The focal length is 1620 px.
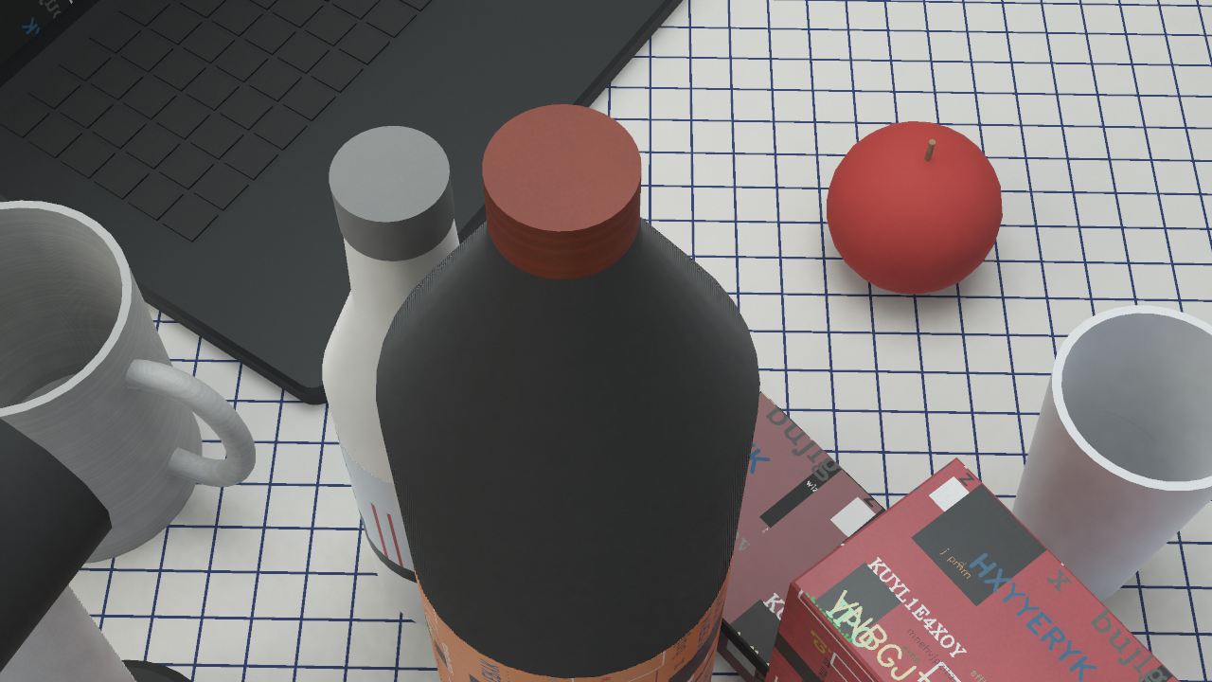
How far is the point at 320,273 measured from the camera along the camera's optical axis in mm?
651

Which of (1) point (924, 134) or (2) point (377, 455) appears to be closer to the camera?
(2) point (377, 455)

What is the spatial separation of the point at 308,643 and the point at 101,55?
0.289 meters

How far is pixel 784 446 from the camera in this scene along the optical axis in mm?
591

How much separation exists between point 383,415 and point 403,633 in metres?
0.239

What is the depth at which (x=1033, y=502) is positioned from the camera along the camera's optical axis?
1.813ft

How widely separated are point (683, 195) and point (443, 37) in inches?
5.14

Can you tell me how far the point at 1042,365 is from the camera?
2.115ft

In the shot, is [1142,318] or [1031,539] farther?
[1142,318]

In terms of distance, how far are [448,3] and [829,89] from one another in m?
0.175

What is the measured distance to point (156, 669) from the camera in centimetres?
54.2

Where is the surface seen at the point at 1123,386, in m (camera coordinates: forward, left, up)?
(0.554, -0.177, -0.016)

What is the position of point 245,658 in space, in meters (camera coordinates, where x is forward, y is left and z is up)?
(0.579, 0.129, -0.113)

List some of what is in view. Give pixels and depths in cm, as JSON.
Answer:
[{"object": "mug", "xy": [115, 389], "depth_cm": 52.9}, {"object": "cup", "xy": [1134, 423], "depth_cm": 56.7}]

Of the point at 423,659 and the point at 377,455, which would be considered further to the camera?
the point at 423,659

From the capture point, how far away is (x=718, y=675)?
577mm

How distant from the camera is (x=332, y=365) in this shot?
0.469 meters

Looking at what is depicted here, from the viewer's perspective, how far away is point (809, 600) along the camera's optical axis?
412 millimetres
